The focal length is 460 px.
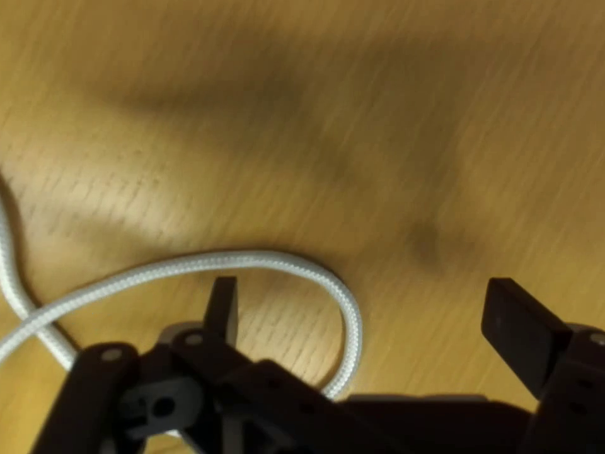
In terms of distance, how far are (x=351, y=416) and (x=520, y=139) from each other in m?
0.154

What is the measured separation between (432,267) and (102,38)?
0.151 m

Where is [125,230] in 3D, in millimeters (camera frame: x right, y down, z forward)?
(-65, 1, 167)

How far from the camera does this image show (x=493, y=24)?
184mm

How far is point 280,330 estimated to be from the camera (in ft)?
0.607

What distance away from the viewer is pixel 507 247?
0.652 feet

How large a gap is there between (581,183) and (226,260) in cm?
15.2

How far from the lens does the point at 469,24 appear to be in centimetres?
18.2

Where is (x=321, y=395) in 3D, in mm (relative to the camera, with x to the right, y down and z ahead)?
(3, 32, 89)

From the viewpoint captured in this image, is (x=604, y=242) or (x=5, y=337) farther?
(x=604, y=242)

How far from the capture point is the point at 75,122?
0.519ft

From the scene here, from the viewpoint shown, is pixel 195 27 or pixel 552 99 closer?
pixel 195 27

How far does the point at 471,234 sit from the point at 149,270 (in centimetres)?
12.9

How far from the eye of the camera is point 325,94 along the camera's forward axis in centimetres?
17.4

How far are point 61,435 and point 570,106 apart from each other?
0.687 feet

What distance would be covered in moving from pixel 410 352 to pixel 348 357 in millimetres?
28

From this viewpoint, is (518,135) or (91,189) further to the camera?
(518,135)

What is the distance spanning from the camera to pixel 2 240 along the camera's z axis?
156 millimetres

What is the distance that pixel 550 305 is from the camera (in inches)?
8.13

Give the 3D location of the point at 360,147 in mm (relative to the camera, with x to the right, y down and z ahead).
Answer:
(22, -30, 179)

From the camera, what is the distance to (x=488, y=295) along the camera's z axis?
6.37 inches
